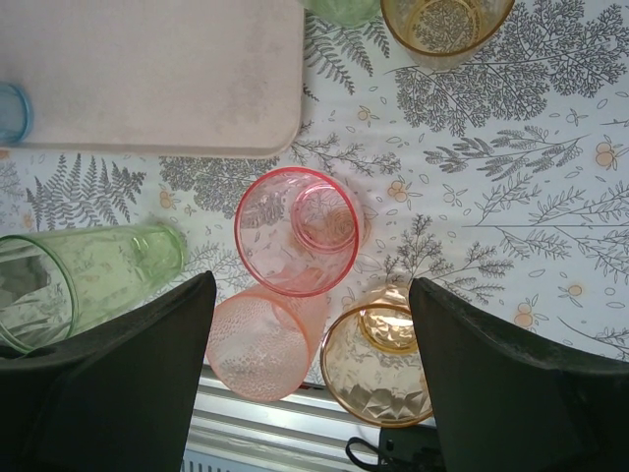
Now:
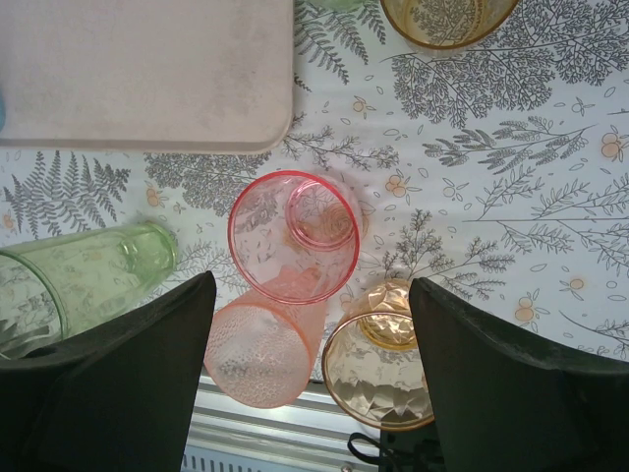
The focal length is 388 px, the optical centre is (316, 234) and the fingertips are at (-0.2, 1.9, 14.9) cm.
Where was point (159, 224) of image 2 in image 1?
[170, 225]
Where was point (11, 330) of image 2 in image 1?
[26, 316]
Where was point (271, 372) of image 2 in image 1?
[271, 369]
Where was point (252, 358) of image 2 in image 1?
[253, 355]
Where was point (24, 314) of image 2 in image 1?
[39, 302]
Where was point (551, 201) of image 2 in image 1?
[548, 207]
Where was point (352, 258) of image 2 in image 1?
[352, 252]
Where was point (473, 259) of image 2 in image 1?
[472, 263]
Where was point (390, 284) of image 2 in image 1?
[390, 285]
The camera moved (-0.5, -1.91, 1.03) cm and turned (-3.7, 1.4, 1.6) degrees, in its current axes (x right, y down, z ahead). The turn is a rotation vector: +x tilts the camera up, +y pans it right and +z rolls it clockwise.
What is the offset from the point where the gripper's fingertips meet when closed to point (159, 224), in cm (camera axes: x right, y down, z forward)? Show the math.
Same point in image 1: (170, 225)
Lens distortion: small
Corrected for the turn = (170, 225) rotated by (3.7, -1.4, -1.6) degrees = (158, 204)
Parallax in y = 204 - 224 = -20 px
Pixels from centre = 204 - 234 = -30 px
Depth = (focal length * move down - pixels from centre * move ahead) / parallax = (388 * (-1.91) - (-30) * 1.03) / (-20) = (-741.08 - (-30.9)) / (-20) = -710.18 / (-20) = 35.5 cm
Right of the camera = (x - centre x) * depth / focal length = (159 - 316) * 35.5 / 388 = -14.4 cm
Down from the camera = (y - centre y) * depth / focal length = (224 - 234) * 35.5 / 388 = -0.9 cm
From the fingertips = (right, down, depth) - fingertips = (-14.4, -0.9, 35.5) - (-0.2, 1.9, 14.9) = (-14.2, -2.8, 20.6) cm
Would closing now pinch that exact spot? no
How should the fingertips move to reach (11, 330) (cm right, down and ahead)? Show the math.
Same point in image 1: (26, 316)
Lens distortion: small
Corrected for the turn = (26, 316) rotated by (3.7, -1.4, -1.6) degrees = (17, 300)
Parallax in y = 300 - 330 = -30 px
Pixels from centre = 300 - 234 = 66 px
Depth = (focal length * move down - pixels from centre * move ahead) / parallax = (388 * (-1.91) - 66 * 1.03) / (-30) = (-741.08 - 67.98) / (-30) = -809.06 / (-30) = 27.0 cm
Right of the camera: about -21.5 cm
Down from the camera: about 6.8 cm
From the fingertips = (right, down, depth) - fingertips = (-21.5, 6.8, 27.0) - (-0.2, 1.9, 14.9) = (-21.3, 4.9, 12.1) cm
Would closing now pinch that exact spot? no
